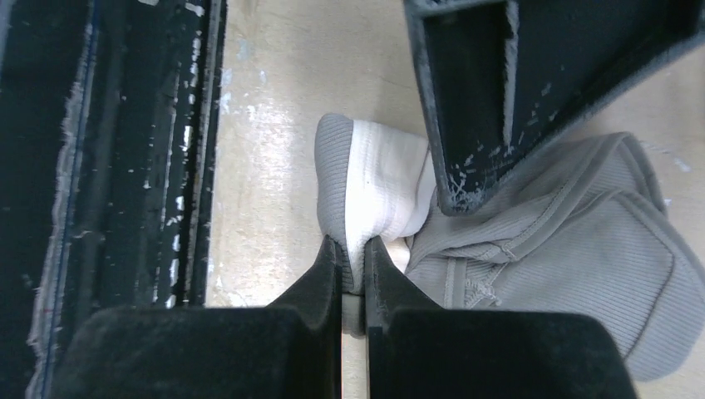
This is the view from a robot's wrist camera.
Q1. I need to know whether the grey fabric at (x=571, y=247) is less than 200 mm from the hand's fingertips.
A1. yes

